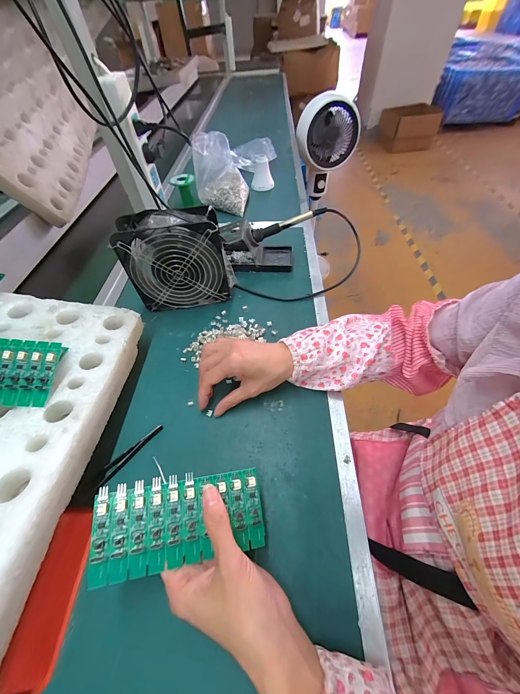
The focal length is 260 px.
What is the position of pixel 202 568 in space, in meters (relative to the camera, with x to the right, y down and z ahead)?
(-0.047, 0.181, 0.213)

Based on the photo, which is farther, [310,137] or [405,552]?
[310,137]

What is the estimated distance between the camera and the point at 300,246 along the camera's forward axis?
1.821 ft

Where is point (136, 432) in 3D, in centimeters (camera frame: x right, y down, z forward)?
(-16.0, 11.1, 33.8)

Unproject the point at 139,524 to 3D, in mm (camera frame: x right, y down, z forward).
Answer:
(-101, 148, 218)

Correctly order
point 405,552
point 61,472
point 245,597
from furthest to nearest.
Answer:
point 405,552 → point 61,472 → point 245,597

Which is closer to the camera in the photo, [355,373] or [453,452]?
[453,452]

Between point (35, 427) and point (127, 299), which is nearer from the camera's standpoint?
point (35, 427)

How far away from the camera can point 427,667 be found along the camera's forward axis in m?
0.290

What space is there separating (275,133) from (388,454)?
120.9 cm

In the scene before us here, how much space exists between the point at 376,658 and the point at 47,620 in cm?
28.1

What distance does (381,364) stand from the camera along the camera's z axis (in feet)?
1.124

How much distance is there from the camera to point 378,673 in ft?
0.621

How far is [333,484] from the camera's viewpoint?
0.291 m

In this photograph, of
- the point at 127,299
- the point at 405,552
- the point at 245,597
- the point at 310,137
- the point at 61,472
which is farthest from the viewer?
the point at 310,137

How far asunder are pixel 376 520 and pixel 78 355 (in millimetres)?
465

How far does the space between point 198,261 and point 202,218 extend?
6.3 centimetres

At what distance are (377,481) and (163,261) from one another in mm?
475

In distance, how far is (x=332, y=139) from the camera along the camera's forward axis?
3.554 feet

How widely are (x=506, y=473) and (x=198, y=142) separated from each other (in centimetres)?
74.5

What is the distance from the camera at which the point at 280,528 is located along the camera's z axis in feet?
0.891

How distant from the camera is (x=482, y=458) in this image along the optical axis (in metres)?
0.227

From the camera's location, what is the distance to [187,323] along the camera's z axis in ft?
1.470
